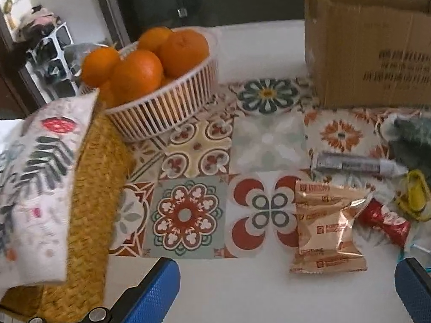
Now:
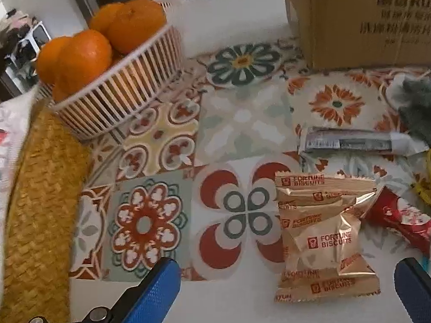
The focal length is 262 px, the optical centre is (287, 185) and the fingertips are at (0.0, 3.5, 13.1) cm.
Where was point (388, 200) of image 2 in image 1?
[374, 206]
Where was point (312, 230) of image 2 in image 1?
[320, 221]
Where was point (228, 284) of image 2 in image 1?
[254, 260]
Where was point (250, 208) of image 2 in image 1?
[272, 207]
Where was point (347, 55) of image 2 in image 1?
[352, 96]
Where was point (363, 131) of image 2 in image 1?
[360, 157]
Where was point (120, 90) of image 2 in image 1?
[167, 105]
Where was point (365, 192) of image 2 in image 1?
[358, 198]
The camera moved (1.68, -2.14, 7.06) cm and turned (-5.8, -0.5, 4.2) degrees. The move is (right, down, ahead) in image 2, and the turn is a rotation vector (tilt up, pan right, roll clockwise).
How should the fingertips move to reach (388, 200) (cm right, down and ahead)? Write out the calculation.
Match in image 1: (374, 206)
Lens distortion: small
Without the rotation = (374, 206) rotated by (5.8, 0.5, -4.2) degrees = (377, 173)
Parallax in y = 173 - 200 = -27 px
Pixels from centre = 173 - 185 = -12 px
Depth = (focal length * move down - pixels from centre * move ahead) / parallax = (262 * (-2.14) - (-12) * 7.06) / (-27) = (-560.68 - (-84.72)) / (-27) = -475.96 / (-27) = 17.6 cm
Right of the camera ~ 7.2 cm
Down from the camera ~ 1.1 cm
From the fingertips = (right, down, depth) - fingertips = (7.2, 1.1, 17.6) - (0.0, 3.5, 13.1) = (7.2, -2.4, 4.5) cm
Between the fingers? no
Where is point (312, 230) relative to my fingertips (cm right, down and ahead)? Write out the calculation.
Match in image 1: (320, 221)
Lens distortion: small
Without the rotation = (320, 221) rotated by (5.8, 0.5, -4.2) degrees = (324, 192)
Parallax in y = 192 - 230 = -38 px
Pixels from centre = 192 - 185 = 7 px
Depth = (focal length * move down - pixels from centre * move ahead) / parallax = (262 * (-2.14) - 7 * 7.06) / (-38) = (-560.68 - 49.42) / (-38) = -610.1 / (-38) = 16.1 cm
Right of the camera = (x - centre x) * depth / focal length = (312 - 287) * 16.1 / 262 = 1.5 cm
Down from the camera = (y - centre y) * depth / focal length = (230 - 185) * 16.1 / 262 = 2.8 cm
From the fingertips = (right, down, depth) - fingertips = (1.5, 2.8, 16.1) - (0.0, 3.5, 13.1) = (1.5, -0.7, 3.0) cm
Between the fingers? no
